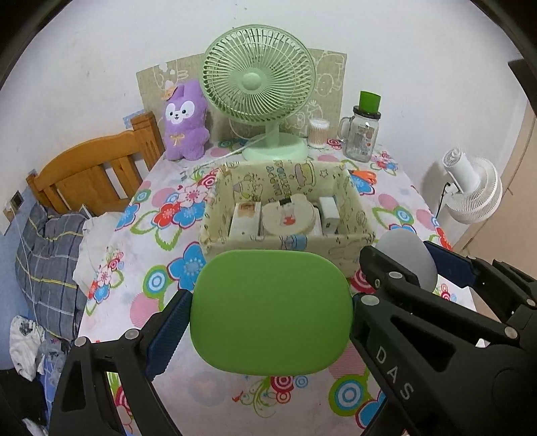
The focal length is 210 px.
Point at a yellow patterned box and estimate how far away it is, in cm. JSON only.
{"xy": [265, 182], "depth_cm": 32.5}
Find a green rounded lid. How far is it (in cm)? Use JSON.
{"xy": [269, 312], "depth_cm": 10.2}
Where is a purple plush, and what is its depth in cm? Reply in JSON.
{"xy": [185, 132], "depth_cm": 45.1}
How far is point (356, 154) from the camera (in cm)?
47.4
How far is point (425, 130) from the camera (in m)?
0.521
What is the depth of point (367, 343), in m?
0.061
